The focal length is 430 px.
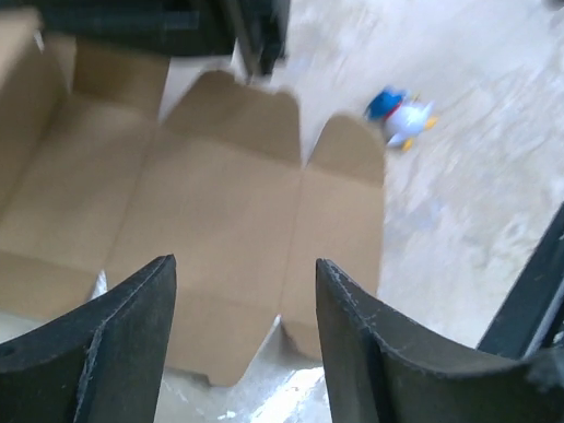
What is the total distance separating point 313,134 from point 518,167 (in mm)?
185

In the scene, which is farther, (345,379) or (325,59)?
(325,59)

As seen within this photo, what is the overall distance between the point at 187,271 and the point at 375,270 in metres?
0.12

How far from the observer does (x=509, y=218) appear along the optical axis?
0.33 m

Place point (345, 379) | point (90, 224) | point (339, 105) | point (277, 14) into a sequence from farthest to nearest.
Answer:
point (339, 105), point (90, 224), point (277, 14), point (345, 379)

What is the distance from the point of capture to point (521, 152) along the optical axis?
14.53 inches

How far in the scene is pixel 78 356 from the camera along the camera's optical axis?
0.07 m

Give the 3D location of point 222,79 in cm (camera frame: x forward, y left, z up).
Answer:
(25.8, 3.7, 8.1)

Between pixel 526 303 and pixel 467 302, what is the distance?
0.05m

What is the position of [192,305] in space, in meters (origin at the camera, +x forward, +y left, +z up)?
(0.233, 0.049, -0.051)

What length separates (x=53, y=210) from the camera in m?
0.23

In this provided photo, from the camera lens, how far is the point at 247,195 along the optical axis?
270 mm

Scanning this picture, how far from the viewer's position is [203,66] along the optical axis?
299 mm

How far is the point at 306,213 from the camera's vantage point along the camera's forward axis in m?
0.28

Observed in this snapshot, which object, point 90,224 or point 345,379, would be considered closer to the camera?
point 345,379

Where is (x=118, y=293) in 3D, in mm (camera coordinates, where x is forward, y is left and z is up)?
(107, 42, -21)

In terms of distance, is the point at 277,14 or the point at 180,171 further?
the point at 180,171

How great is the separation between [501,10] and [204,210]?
402mm

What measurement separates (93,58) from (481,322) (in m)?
0.30

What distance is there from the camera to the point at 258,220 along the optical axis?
10.47 inches

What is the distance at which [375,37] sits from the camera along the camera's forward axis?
14.56 inches

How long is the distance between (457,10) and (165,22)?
390 millimetres

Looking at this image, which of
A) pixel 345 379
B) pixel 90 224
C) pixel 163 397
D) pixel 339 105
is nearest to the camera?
pixel 345 379
